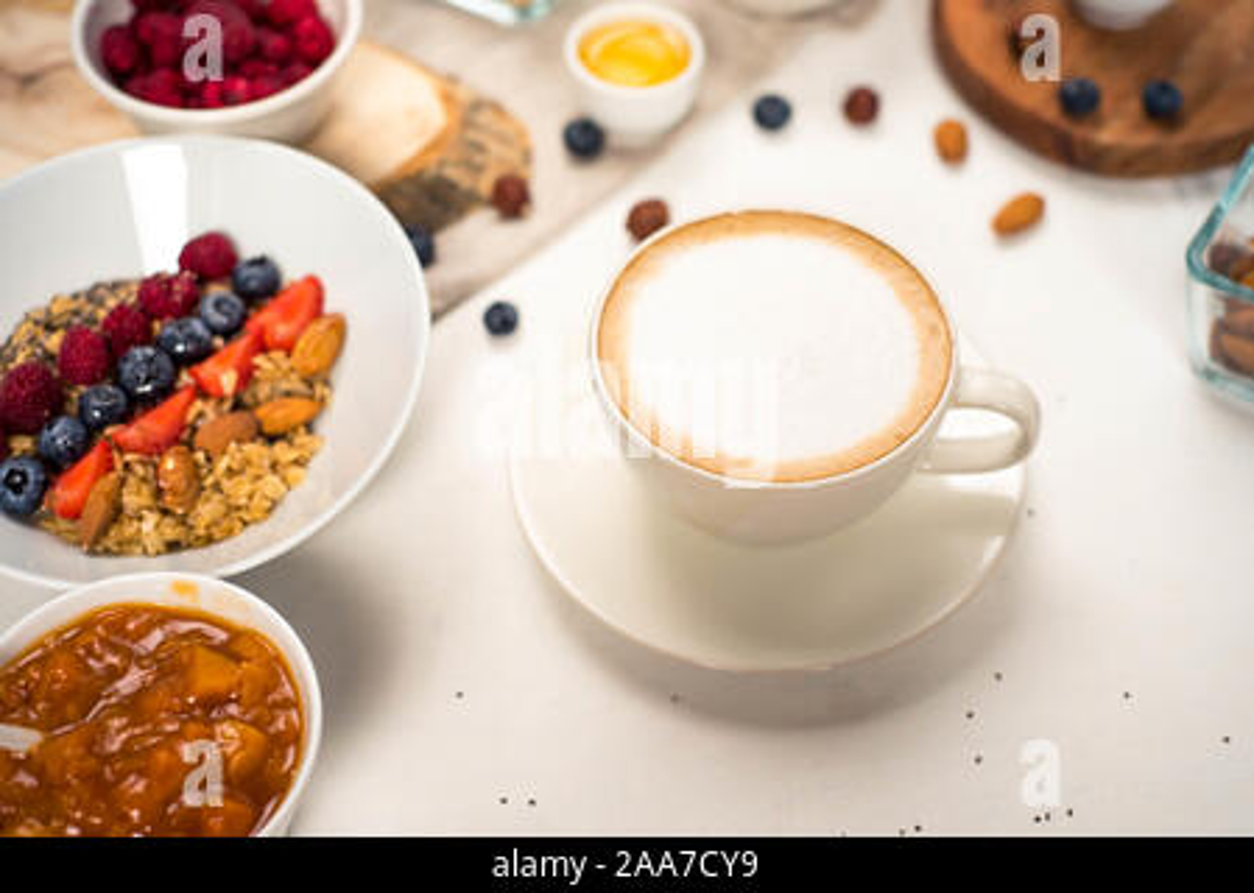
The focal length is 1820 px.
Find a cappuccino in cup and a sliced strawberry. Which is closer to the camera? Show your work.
Cappuccino in cup: at (786, 375), depth ≈ 51.2 cm
Sliced strawberry: at (157, 425), depth ≈ 58.3 cm
Comparison: 51.2 < 58.3
Closer to the camera: cappuccino in cup
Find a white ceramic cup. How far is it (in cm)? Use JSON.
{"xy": [839, 489], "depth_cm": 49.7}
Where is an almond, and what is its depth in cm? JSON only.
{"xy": [101, 509], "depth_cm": 55.5}
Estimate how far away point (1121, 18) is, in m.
0.701
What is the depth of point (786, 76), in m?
0.719
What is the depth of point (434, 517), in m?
0.600
